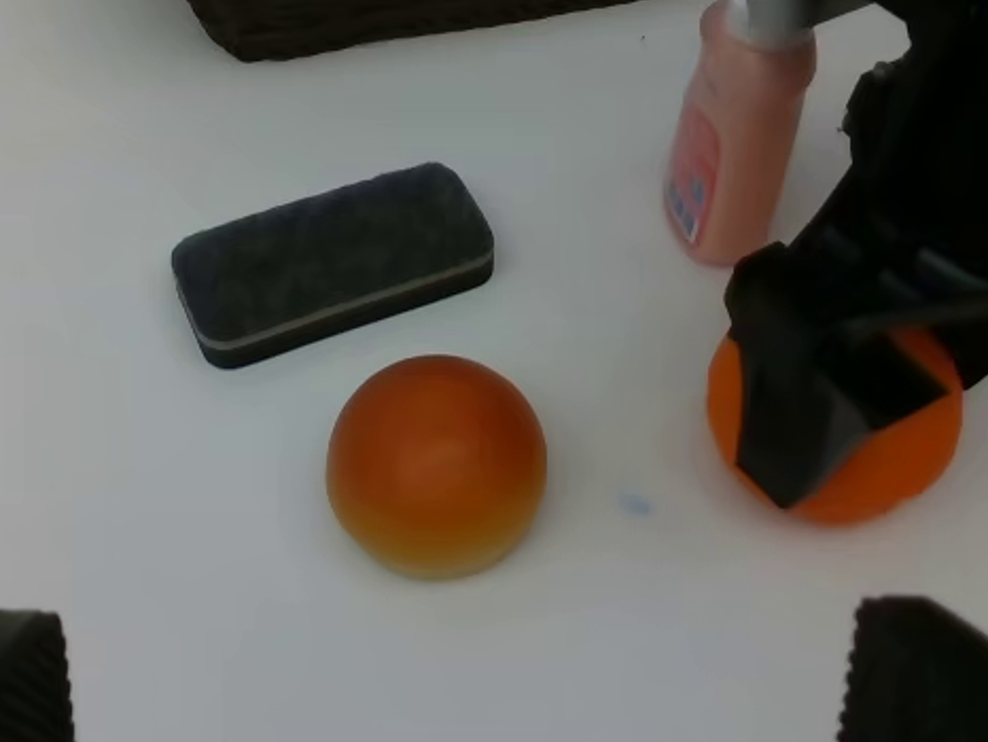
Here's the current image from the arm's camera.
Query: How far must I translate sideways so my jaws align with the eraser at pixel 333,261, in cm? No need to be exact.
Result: My estimate is 3 centimeters to the left.
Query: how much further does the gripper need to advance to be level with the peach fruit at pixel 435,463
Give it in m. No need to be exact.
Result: Roughly 0.23 meters ahead of the tips.
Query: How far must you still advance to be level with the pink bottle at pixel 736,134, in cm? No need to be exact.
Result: About 31 centimeters, forward only.
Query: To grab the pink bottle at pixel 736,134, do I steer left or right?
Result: Looks like right.
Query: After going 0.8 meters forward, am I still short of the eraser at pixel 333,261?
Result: no
